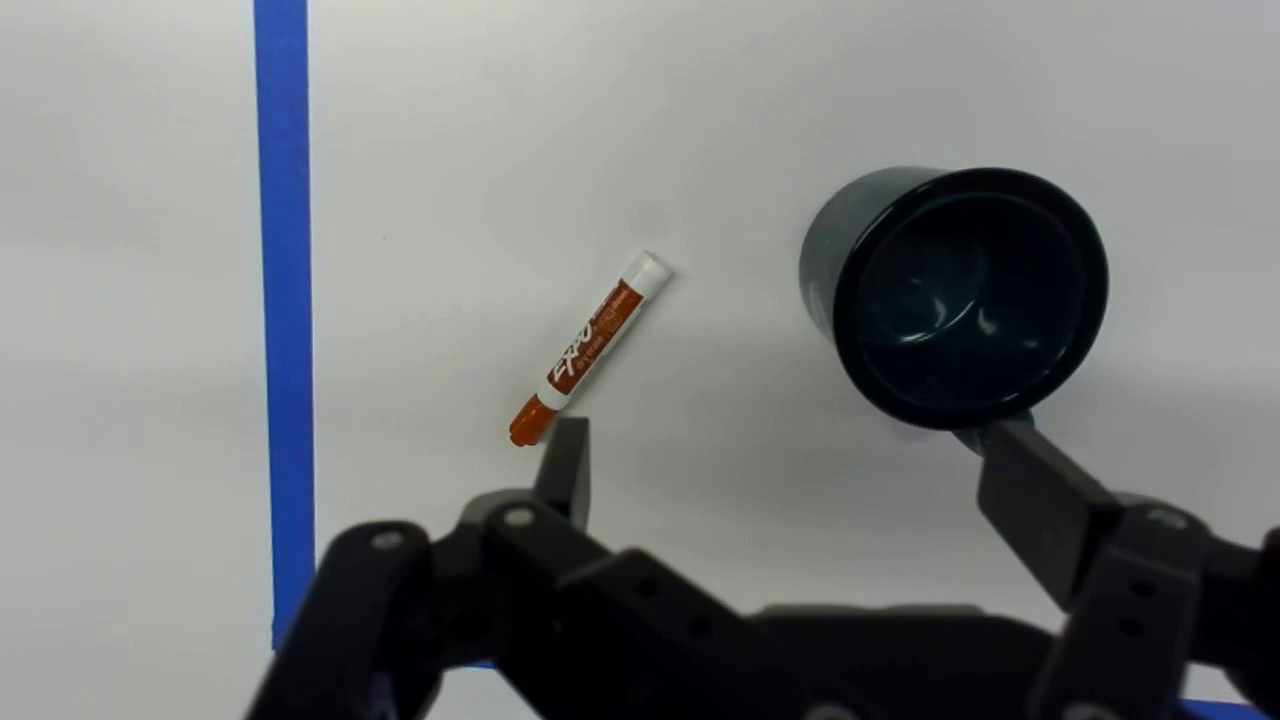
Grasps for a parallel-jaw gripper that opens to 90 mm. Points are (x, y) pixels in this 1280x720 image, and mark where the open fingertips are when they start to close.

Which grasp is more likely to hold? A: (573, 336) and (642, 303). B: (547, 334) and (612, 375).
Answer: B

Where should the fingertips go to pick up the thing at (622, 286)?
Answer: [[552, 328], [613, 373]]

